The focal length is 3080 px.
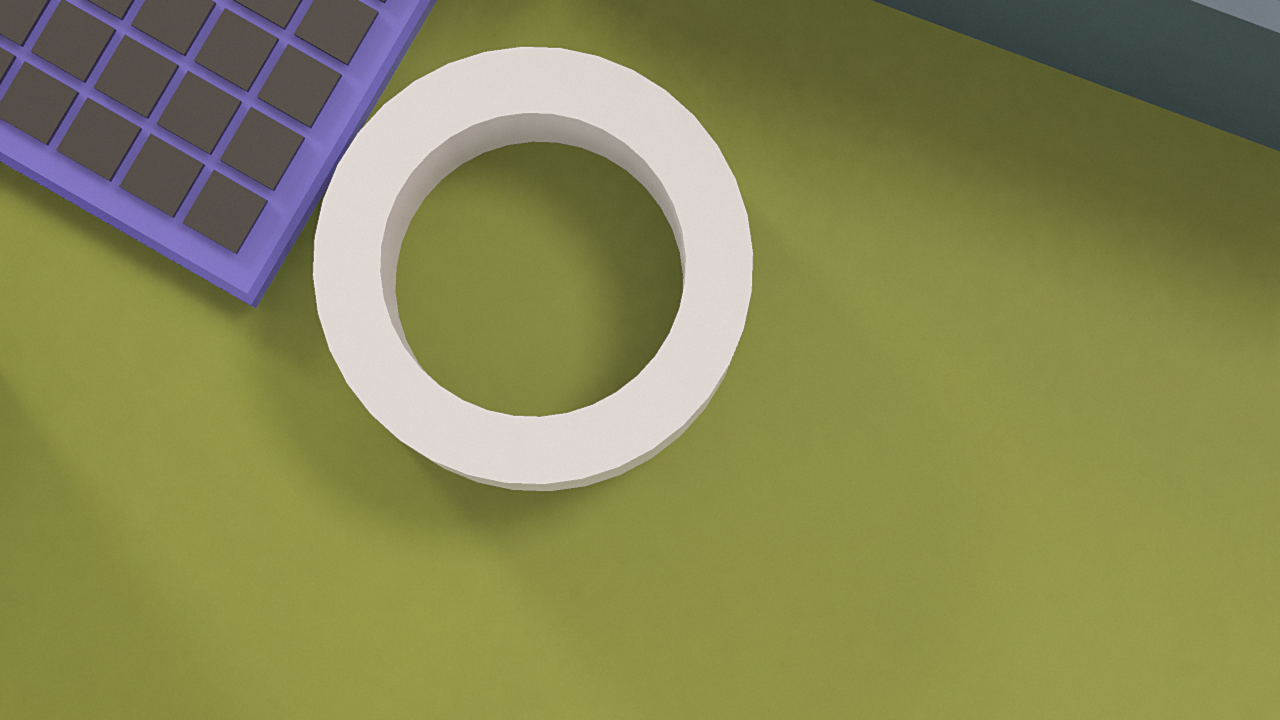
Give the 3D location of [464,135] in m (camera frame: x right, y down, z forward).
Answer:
(-0.044, -0.057, 0.776)

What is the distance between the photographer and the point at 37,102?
800mm

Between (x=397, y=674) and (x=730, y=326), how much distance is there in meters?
0.13

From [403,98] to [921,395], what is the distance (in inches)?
6.23

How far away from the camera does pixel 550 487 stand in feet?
2.58

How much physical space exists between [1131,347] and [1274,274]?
0.04 meters

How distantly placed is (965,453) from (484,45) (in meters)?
0.17

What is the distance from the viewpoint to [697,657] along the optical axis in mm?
805

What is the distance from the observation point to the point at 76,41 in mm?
801

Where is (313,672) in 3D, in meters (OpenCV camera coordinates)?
(-0.085, 0.082, 0.805)

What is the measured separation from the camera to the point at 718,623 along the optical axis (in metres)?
0.81

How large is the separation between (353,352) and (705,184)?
9.7cm

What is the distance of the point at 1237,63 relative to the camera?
739mm

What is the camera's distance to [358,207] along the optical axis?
766 millimetres

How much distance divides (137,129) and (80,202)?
0.02 meters

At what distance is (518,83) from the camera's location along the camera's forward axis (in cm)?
76.9

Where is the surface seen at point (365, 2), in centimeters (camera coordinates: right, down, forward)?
(-7.2, -9.3, 80.5)

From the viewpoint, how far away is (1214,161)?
0.82 m
